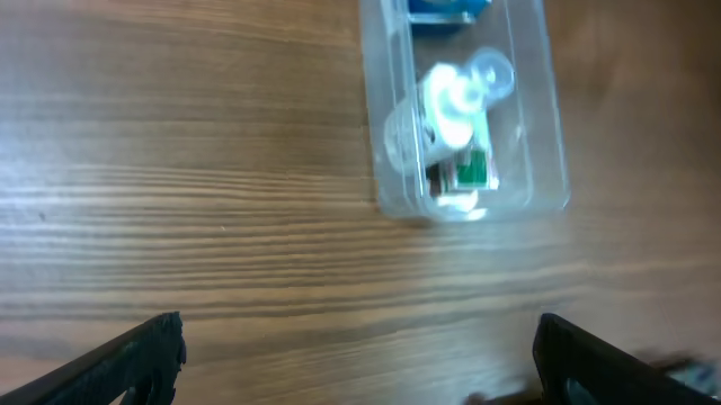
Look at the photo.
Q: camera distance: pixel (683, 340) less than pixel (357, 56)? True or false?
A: False.
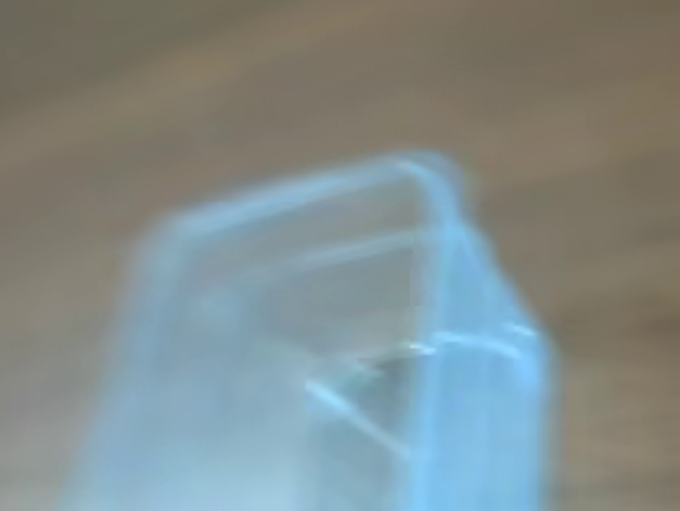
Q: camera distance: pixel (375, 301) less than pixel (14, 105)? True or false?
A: True.
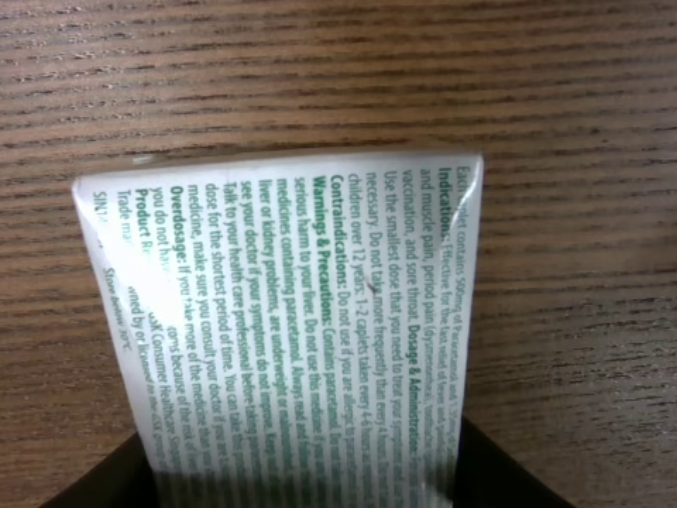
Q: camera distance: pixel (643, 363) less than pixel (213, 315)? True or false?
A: False.
